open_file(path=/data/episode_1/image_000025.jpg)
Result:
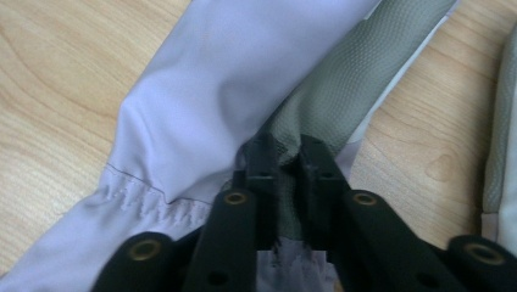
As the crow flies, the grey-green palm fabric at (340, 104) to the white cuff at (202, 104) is 5.8 centimeters.
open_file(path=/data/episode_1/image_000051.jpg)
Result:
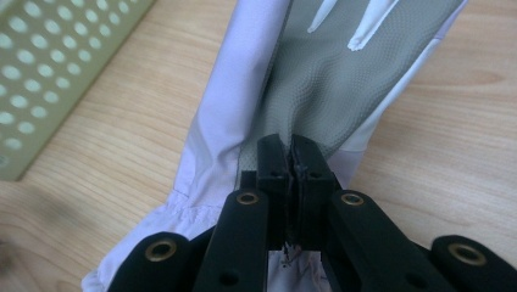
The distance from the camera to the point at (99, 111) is 22.8 centimeters.
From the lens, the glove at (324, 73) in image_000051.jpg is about 11.7 centimeters away.
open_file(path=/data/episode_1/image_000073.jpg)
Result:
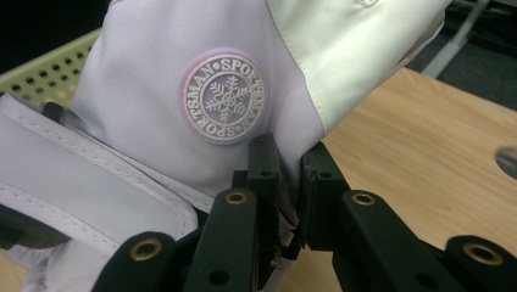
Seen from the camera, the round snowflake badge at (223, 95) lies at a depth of 9.2 centimeters.
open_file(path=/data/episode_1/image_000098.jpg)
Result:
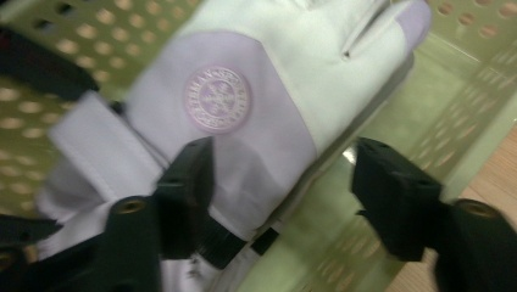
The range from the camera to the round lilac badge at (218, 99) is 10.1 centimeters.
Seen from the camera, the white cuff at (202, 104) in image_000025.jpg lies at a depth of 8.4 centimeters.
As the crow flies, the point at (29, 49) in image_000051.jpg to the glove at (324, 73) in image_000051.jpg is 21.3 centimeters.
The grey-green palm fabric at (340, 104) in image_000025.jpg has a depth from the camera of 11.0 centimeters.
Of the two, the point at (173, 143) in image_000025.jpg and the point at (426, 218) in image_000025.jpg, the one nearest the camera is the point at (173, 143) in image_000025.jpg.
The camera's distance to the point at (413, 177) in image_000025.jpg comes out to 12.4 centimeters.
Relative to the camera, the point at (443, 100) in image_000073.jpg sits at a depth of 35.6 centimeters.
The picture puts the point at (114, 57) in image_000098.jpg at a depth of 19.5 centimeters.
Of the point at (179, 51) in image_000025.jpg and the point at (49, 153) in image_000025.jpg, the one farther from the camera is the point at (49, 153) in image_000025.jpg.
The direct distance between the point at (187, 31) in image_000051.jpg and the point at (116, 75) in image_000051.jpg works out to 7.6 centimeters.
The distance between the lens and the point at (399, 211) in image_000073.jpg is 26.6 centimeters.
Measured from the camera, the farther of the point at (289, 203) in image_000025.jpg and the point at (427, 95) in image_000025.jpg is the point at (427, 95) in image_000025.jpg.
